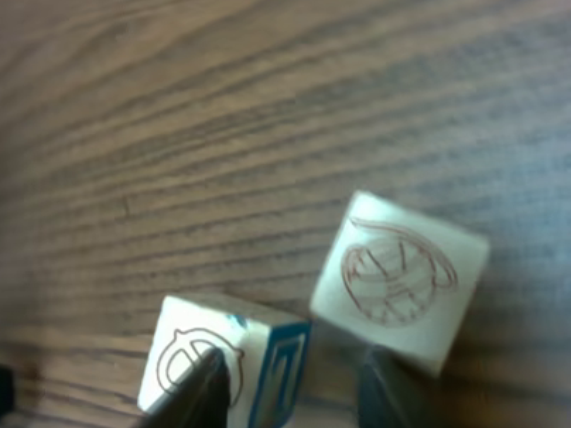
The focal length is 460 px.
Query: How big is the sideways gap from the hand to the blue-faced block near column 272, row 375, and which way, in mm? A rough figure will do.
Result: left 5
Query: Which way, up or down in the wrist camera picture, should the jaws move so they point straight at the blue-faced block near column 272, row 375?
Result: down
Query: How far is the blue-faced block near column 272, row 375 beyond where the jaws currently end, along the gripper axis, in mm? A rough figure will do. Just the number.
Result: 11
